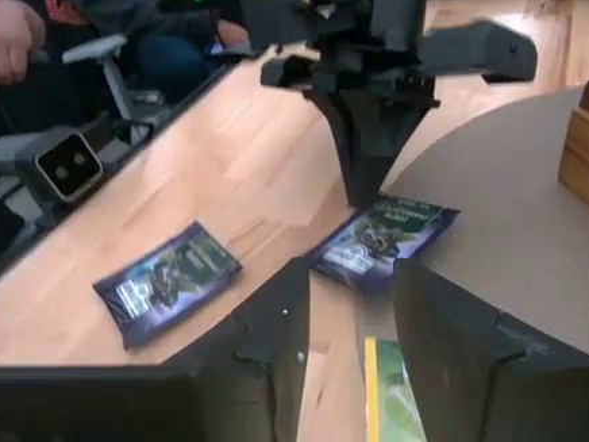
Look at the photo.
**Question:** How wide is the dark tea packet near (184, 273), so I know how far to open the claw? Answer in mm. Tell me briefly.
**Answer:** The span of the dark tea packet near (184, 273) from edge to edge is 73 mm.

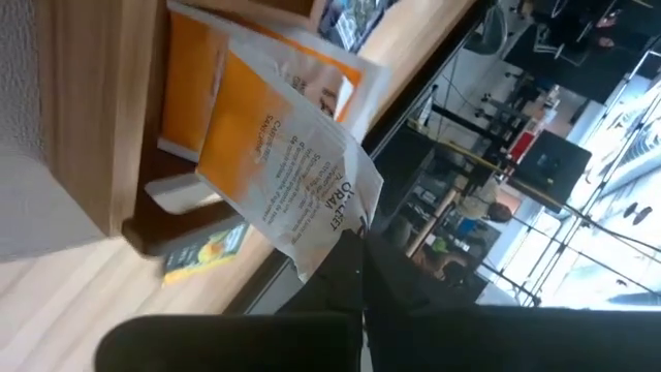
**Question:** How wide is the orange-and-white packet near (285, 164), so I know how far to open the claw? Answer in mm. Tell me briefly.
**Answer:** The span of the orange-and-white packet near (285, 164) from edge to edge is 58 mm.

